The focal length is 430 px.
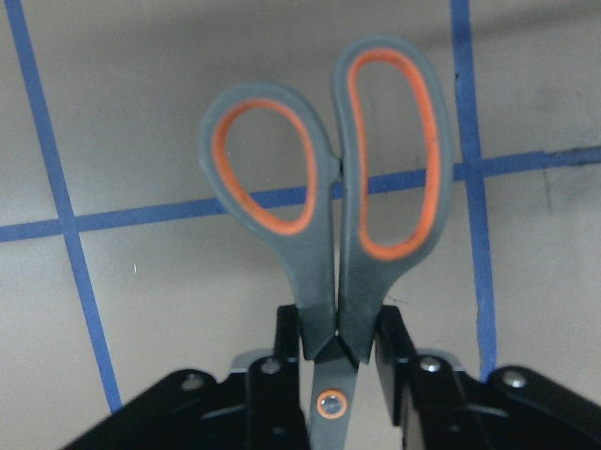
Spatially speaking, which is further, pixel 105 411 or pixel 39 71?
pixel 105 411

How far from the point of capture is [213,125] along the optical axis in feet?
0.637

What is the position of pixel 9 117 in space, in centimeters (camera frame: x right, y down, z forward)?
(-17.9, -6.5, 26.3)

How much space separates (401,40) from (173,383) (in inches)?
7.51

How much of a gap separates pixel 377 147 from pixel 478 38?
7.8cm

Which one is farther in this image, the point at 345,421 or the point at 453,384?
the point at 345,421

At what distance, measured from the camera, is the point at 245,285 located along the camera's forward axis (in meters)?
0.263

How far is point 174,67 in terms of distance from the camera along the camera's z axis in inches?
9.83

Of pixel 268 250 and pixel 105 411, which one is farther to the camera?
pixel 105 411

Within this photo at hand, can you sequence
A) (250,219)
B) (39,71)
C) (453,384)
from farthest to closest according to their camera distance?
(39,71), (250,219), (453,384)

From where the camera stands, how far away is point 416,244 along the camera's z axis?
0.145m

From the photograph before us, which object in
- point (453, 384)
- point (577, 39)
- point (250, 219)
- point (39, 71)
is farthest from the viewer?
point (39, 71)

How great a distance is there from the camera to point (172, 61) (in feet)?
0.818

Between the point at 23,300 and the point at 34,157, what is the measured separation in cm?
9.3

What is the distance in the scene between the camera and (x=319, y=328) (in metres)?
0.142

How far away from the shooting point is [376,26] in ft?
0.777

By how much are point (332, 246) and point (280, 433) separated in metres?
0.066

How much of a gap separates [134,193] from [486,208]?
20.6 centimetres

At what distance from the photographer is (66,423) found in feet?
0.944

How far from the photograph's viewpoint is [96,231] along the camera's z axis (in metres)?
0.269

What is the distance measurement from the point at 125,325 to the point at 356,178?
20.2 centimetres

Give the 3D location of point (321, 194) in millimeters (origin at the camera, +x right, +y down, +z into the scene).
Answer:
(5, -9, 137)

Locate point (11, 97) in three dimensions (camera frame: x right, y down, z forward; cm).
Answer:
(-17.7, -7.7, 26.1)
